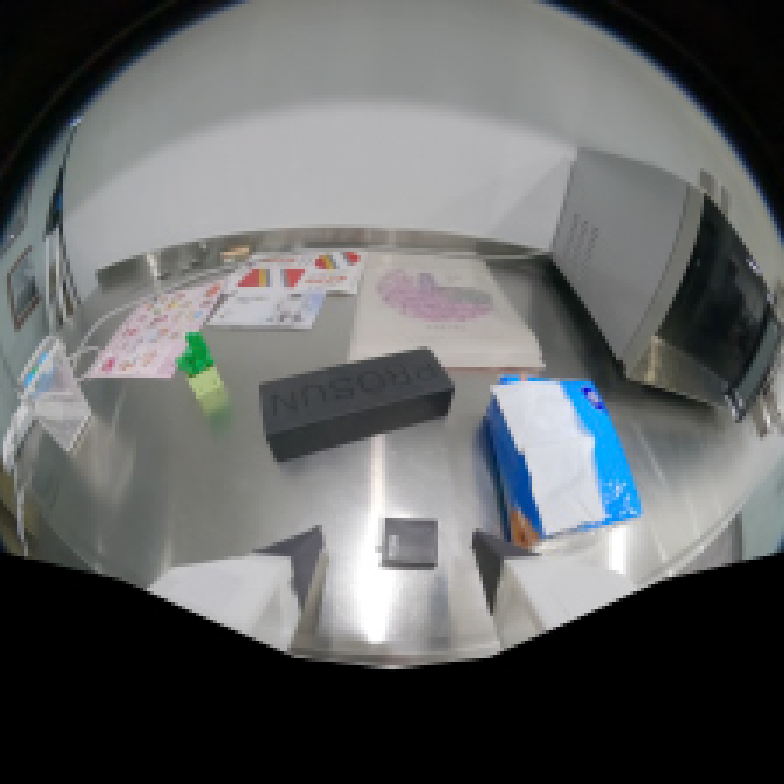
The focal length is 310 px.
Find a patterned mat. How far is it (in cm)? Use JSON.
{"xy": [439, 299], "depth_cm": 39.7}
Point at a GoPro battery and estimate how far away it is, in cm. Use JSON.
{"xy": [411, 540], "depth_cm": 18.5}
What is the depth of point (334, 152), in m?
0.393
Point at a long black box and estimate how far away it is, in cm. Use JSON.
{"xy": [355, 400], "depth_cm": 23.2}
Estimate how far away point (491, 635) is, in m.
0.148
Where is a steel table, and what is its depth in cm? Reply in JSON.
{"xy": [264, 509], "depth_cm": 20.3}
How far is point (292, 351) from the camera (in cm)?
32.2
